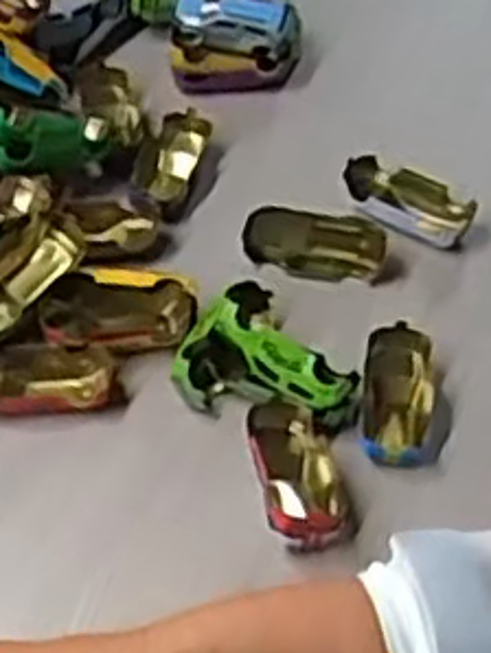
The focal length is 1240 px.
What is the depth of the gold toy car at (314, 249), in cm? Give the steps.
Endpoints: (240, 236), (389, 255)
Real size ≈ 6.9 cm
Apparent size = √((389 − 240)² + (255 − 236)²) = 150 px
Depth = focal length × real size ÷ apparent size = 1240 × 6.9 ÷ 150 = 57.0 cm
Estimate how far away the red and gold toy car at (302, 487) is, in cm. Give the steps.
Endpoints: (282, 402), (320, 552)
Real size ≈ 6.1 cm
Apparent size = √((320 − 282)² + (552 − 402)²) = 155 px
Depth = focal length × real size ÷ apparent size = 1240 × 6.1 ÷ 155 = 48.8 cm
